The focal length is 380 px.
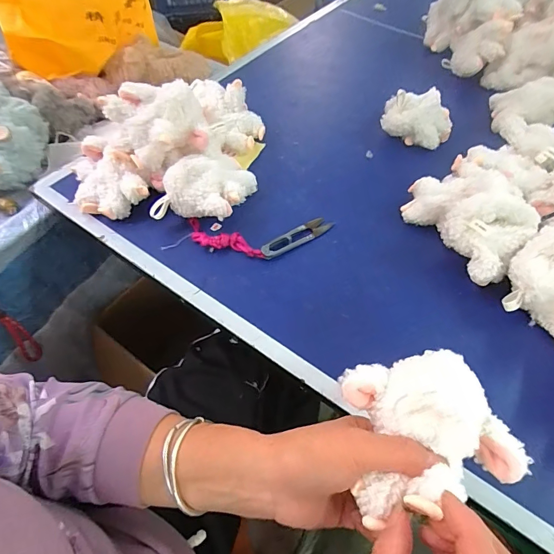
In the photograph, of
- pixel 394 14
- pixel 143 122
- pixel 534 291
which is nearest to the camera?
pixel 534 291

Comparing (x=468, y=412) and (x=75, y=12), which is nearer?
(x=468, y=412)

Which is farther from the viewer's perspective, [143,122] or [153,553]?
[143,122]

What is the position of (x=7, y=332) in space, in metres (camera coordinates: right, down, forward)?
(-0.378, 0.078, 0.537)

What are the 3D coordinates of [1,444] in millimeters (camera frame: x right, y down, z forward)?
(-198, 120, 275)

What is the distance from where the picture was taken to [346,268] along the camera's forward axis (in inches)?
17.72

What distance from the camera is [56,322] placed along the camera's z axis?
0.612 metres

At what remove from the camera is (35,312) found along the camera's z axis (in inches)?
22.47

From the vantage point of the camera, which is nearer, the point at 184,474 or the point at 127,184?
the point at 184,474

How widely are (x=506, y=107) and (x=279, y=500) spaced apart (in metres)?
0.649

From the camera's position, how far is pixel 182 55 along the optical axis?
0.649 m

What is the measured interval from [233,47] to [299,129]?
1.439 ft

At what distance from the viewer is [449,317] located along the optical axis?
16.70 inches

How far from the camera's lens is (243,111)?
1.841 ft

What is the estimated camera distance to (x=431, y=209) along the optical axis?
466mm

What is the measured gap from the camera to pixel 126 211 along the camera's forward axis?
476 millimetres

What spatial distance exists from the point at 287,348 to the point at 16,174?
440 millimetres

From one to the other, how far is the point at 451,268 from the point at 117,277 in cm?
55.7

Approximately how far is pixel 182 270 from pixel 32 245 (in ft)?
0.771

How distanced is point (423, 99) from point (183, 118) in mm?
342

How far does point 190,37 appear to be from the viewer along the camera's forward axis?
108.7 centimetres

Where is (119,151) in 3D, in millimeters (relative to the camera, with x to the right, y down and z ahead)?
(-191, -153, 465)

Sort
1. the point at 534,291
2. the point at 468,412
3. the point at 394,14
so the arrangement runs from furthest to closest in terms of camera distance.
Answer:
1. the point at 394,14
2. the point at 534,291
3. the point at 468,412
